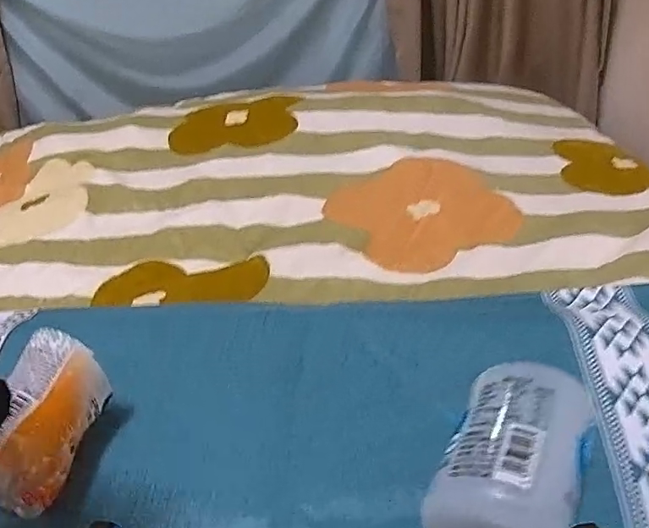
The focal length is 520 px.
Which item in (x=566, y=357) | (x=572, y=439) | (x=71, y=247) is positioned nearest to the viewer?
(x=572, y=439)

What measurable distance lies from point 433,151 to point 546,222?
256mm

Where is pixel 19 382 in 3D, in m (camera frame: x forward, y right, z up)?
(0.222, -0.152, -0.051)

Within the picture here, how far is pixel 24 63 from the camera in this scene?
129.9 centimetres

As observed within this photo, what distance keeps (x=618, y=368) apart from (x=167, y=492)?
263mm

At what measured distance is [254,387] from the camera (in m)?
0.28

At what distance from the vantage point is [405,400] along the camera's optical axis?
0.27 meters

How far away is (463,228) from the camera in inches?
27.89

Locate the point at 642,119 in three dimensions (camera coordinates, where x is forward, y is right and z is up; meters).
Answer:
(1.037, 0.732, 0.385)

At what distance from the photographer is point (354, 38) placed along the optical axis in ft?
4.53

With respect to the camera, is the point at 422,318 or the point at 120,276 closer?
the point at 422,318

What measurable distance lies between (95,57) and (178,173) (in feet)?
2.51

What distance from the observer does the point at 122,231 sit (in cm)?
77.7

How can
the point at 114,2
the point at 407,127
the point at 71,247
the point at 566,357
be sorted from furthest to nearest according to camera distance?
the point at 114,2 > the point at 407,127 > the point at 71,247 > the point at 566,357

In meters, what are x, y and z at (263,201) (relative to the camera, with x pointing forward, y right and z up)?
(0.792, -0.092, 0.097)

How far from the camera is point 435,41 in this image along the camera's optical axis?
4.271 feet

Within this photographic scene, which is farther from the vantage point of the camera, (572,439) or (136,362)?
(136,362)

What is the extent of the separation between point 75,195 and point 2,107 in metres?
0.77

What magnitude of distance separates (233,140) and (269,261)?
380mm

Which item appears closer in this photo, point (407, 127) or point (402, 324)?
point (402, 324)

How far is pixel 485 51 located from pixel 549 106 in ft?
0.90

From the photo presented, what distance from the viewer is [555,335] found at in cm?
29.5

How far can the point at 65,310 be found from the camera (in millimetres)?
365
